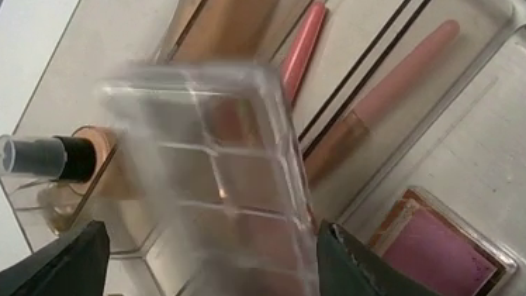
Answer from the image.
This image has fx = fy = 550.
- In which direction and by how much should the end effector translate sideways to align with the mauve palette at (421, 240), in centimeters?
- right: 7.7 centimeters
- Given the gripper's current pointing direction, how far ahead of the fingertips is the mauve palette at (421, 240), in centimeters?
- 3.1 centimeters
